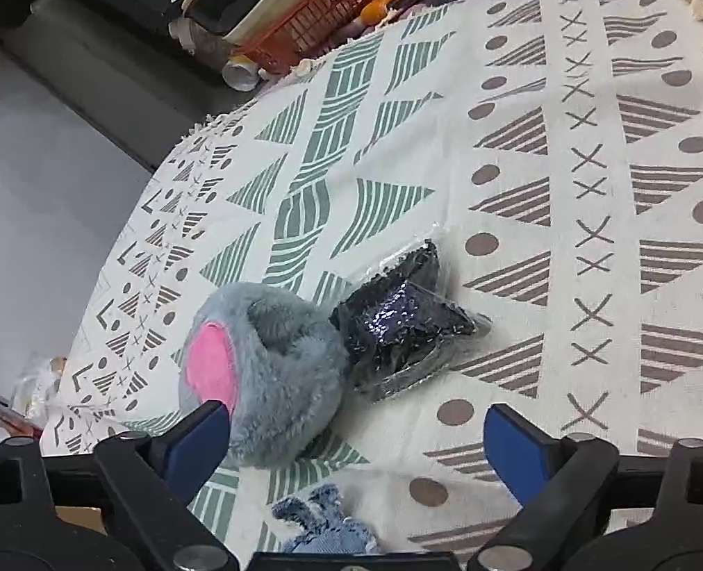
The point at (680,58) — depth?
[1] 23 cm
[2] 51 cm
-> [1]
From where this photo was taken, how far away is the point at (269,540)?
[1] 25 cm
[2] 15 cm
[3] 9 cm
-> [1]
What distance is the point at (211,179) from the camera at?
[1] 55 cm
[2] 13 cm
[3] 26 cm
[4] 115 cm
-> [1]
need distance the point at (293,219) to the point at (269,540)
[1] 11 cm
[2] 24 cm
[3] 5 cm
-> [2]
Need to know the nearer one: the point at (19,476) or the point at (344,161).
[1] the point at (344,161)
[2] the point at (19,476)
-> [2]
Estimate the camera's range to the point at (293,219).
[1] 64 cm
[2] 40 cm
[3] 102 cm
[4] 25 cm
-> [2]
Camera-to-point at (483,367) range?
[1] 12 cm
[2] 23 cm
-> [2]
